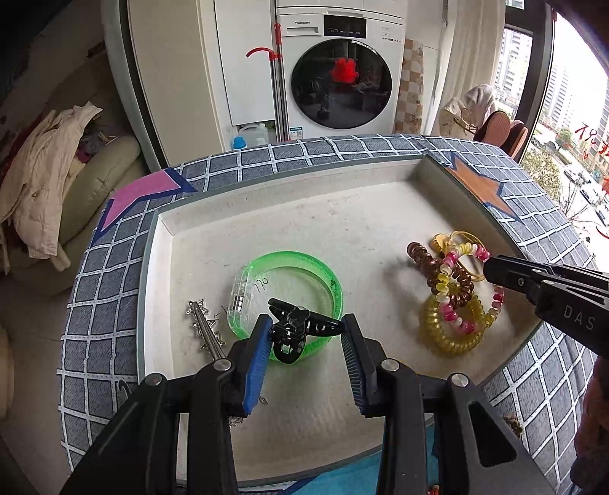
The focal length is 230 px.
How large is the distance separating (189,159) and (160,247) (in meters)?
0.849

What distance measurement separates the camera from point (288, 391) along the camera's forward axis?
124mm

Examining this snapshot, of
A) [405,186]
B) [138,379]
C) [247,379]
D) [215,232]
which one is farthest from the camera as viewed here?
[405,186]

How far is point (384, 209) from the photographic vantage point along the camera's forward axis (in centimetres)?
21.4

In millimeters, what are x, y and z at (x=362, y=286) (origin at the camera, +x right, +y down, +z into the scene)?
(40, 18, 165)

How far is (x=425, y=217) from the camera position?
0.685 ft

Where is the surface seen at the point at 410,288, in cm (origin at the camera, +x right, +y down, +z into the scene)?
(7.7, 2.1, 16.2)

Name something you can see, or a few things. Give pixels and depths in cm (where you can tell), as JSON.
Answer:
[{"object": "white tray", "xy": [305, 198], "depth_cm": 22.3}, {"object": "pink star", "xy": [141, 194], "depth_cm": 25.9}, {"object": "washing machine", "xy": [339, 72], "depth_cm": 81.8}, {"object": "green bangle", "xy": [289, 274]}, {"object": "silver star hair pin", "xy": [206, 328], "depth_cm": 14.1}]

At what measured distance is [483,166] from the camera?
11.35 inches

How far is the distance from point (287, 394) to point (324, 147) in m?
0.285

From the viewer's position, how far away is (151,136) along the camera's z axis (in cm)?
69.3

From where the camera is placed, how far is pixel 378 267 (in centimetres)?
17.5

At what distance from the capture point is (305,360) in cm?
13.5

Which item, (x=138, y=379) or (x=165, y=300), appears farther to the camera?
(x=165, y=300)

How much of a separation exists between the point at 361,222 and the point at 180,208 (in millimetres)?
164

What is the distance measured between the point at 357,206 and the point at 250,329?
0.146 meters

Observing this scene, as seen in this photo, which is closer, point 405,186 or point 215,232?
point 215,232

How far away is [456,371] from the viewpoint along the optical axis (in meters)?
0.123
